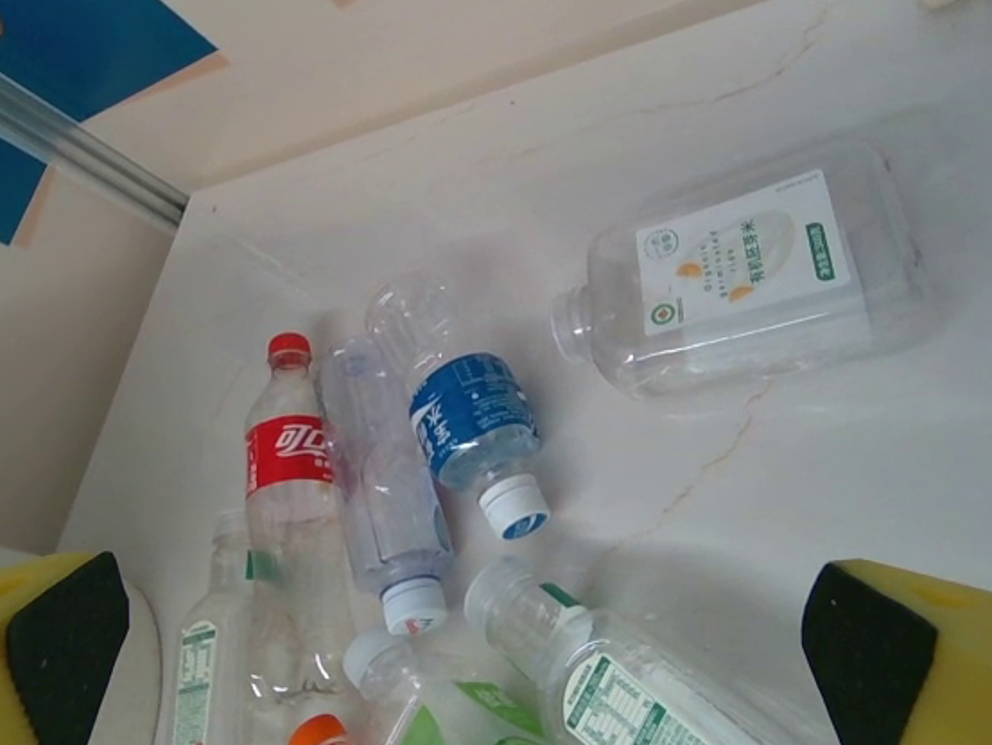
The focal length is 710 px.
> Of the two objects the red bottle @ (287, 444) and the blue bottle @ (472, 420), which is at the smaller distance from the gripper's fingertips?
the blue bottle
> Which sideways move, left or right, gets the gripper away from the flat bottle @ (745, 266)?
left
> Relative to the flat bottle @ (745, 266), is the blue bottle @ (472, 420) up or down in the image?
down
